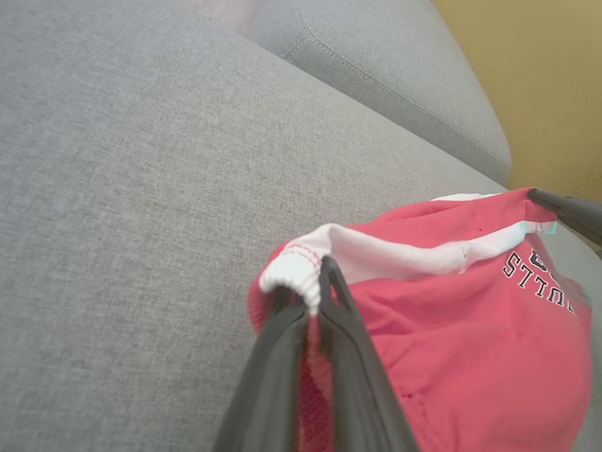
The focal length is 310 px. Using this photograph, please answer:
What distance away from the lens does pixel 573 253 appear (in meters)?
0.398

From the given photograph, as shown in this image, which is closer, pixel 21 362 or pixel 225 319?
pixel 21 362

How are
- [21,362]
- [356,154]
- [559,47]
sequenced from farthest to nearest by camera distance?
[559,47], [356,154], [21,362]

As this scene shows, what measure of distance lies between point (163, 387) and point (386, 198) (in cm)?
17.7

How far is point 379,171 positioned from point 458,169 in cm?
14.7

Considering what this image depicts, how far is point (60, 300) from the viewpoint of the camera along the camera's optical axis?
0.102 metres

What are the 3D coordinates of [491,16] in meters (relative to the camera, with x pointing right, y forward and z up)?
(0.595, 0.934, 0.659)

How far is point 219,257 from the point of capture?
137mm

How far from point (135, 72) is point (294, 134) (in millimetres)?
99

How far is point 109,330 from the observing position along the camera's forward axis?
0.104 meters

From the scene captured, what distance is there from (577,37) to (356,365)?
982mm

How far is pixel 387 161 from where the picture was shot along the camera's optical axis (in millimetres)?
257

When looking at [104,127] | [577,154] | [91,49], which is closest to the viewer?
[104,127]

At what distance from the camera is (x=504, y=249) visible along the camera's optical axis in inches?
8.69

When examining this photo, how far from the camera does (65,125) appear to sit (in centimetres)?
13.7

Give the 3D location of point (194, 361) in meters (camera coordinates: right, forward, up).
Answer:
(-0.039, 0.111, -0.050)

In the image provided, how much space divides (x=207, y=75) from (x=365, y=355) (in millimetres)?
203

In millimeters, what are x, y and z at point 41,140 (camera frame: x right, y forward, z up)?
(-107, 128, 36)

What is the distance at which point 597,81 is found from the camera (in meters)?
0.593

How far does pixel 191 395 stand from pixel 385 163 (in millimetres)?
213

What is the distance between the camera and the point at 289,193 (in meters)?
0.178

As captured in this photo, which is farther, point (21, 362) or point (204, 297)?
point (204, 297)

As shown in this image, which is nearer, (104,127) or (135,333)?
(135,333)
